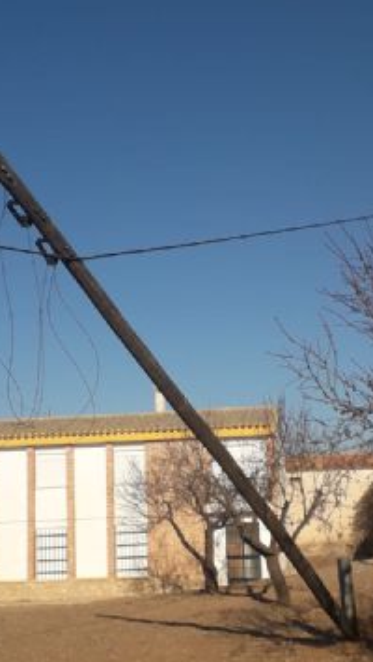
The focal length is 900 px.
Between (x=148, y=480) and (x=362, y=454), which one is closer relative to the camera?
(x=362, y=454)

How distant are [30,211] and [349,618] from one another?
6140mm

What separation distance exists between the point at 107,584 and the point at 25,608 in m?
6.85

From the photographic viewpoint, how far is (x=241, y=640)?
1188cm

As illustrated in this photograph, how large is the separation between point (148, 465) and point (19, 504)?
206 inches

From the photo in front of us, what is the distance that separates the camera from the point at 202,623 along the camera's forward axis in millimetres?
14199

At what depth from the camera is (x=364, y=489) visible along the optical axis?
4109 centimetres

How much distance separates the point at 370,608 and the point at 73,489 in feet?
73.4

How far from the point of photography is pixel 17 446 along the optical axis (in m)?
34.3

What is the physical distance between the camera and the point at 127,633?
13.8m

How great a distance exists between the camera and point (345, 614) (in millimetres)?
10886

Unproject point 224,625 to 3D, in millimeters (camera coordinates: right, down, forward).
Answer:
(594, 4600, 13764)

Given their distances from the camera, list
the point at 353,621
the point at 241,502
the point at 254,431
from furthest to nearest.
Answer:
the point at 254,431, the point at 241,502, the point at 353,621

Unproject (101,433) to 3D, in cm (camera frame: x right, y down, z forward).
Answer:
(-317, 386, 3364)

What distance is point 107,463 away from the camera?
33596 millimetres

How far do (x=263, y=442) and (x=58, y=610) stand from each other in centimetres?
825

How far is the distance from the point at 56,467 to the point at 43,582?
14.2 ft

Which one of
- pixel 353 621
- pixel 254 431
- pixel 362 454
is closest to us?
pixel 362 454

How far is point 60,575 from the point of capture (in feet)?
108

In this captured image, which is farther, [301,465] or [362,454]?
[301,465]

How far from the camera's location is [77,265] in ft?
33.3

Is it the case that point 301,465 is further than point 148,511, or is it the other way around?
point 148,511

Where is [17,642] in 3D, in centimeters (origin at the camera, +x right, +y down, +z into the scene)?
(-271, 499, 1416)
